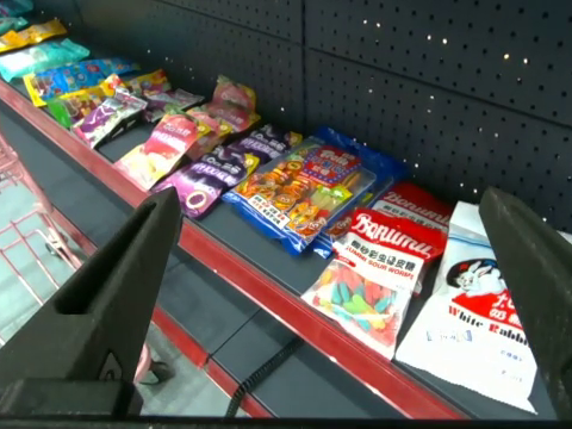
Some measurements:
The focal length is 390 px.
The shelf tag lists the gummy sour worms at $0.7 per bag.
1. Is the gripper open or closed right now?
The gripper is open, with its fingers spread wide apart.
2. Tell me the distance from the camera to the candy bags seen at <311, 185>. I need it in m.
about 0.585m
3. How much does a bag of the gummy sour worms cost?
A bag of the gummy sour worms costs $0.7.
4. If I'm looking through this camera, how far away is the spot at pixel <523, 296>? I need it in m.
about 0.102m
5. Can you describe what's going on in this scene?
A row of colorful candy and snack packages is laid out on a dark store shelf with a red front edge, backed by a black perforated panel. Dark gripper fingers reach in from both sides of the view. Part of a pink shopping cart is visible on the floor at the left.
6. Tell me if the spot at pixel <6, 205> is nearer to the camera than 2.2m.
yes
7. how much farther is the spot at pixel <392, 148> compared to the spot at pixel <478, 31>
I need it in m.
about 0.177m
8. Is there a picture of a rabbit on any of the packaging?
Yes, on the white bag.
